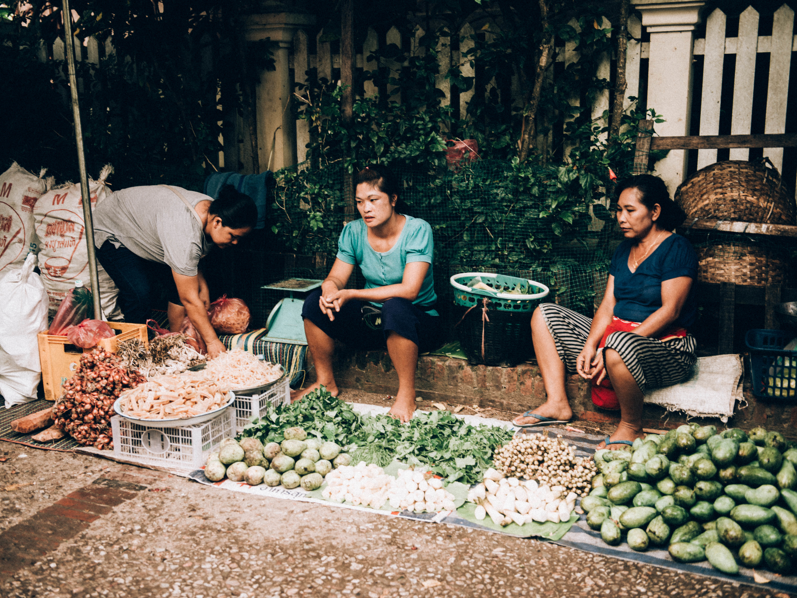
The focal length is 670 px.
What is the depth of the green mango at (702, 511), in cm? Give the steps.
Endpoints: (689, 512), (715, 512)
True size ≈ 10.8 cm
Size in the image = 715 − 689 = 26 px
Depth = focal length × true size / size in the image = 670 × 10.8 / 26 = 278.3 cm
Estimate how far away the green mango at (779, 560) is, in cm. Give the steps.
Endpoints: (763, 559), (791, 559)
True size ≈ 10.7 cm
Size in the image = 791 − 763 = 28 px
Depth = focal length × true size / size in the image = 670 × 10.7 / 28 = 256.0 cm
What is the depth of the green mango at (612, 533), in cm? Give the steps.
Endpoints: (610, 518), (610, 544)
True size ≈ 11.1 cm
Size in the image = 544 − 518 = 26 px
Depth = focal length × true size / size in the image = 670 × 11.1 / 26 = 286.0 cm
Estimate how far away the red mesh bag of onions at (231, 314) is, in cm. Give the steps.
Endpoints: (208, 315), (250, 315)
True size ≈ 30.9 cm
Size in the image = 250 − 208 = 42 px
Depth = focal length × true size / size in the image = 670 × 30.9 / 42 = 492.9 cm
